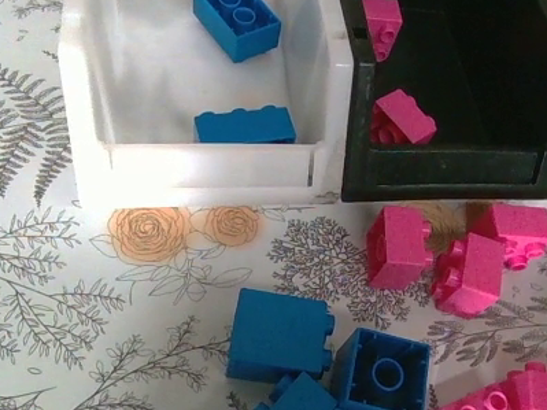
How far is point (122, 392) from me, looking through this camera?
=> 229 millimetres
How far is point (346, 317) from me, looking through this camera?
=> 260 millimetres
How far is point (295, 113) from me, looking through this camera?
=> 305 millimetres
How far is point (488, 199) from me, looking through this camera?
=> 279 millimetres
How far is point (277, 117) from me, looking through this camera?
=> 273 millimetres
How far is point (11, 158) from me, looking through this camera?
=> 281 millimetres
